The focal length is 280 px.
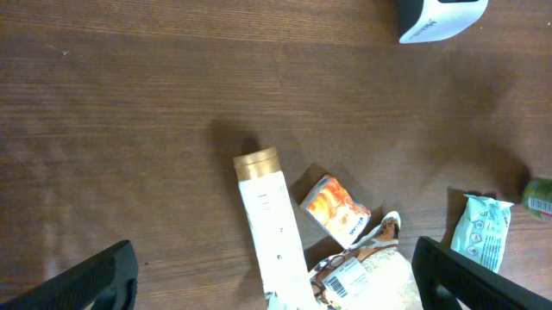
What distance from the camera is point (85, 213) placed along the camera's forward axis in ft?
0.950

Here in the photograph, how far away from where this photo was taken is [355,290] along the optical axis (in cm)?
31.7

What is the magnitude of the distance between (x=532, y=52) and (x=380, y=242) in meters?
0.382

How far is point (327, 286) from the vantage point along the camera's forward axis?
0.322 metres

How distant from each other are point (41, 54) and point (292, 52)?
262mm

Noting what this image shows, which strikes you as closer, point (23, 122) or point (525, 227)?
point (23, 122)

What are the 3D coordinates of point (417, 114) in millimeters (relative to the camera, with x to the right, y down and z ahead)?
(190, -56, 379)

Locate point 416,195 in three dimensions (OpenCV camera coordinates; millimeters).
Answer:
(191, 56, 382)

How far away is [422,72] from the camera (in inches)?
14.95

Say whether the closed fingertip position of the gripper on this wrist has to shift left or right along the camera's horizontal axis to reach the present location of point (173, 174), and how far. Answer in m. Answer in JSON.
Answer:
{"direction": "left", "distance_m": 0.113}

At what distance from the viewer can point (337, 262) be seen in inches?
13.22

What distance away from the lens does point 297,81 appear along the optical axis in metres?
0.339

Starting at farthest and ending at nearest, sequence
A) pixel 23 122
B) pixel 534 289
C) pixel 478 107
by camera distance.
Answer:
1. pixel 534 289
2. pixel 478 107
3. pixel 23 122

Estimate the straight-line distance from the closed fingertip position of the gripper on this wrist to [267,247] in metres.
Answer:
0.211

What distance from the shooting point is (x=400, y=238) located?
1.241 feet

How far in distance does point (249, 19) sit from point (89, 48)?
173 millimetres

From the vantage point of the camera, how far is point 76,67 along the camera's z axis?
0.284 m

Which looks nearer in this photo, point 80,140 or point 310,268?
point 80,140

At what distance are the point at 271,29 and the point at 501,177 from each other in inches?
15.72

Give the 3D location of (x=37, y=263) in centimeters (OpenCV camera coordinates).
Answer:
(-24.3, 11.0, 28.1)

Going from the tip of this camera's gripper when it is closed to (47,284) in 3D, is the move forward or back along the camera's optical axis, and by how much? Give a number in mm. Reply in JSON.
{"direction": "back", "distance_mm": 31}

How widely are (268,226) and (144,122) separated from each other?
0.570ft

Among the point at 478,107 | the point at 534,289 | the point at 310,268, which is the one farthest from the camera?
the point at 534,289

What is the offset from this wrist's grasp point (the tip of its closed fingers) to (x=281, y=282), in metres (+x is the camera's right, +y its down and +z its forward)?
(0.006, 0.101, 0.201)

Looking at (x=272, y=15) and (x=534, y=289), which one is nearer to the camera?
(x=272, y=15)

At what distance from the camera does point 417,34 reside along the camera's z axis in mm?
349

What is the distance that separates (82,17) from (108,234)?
0.227 m
